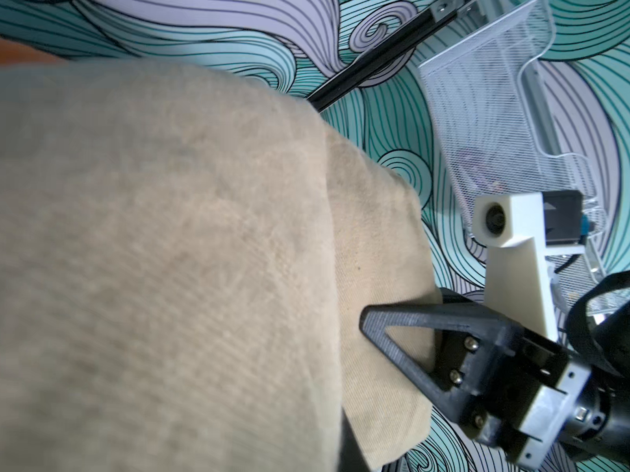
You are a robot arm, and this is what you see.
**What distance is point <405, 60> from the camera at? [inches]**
21.0

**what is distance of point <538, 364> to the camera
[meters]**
0.162

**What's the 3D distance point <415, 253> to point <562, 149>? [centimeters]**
42.7

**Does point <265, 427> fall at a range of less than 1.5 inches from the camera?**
no

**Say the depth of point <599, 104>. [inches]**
16.6

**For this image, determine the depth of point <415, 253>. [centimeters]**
19.1

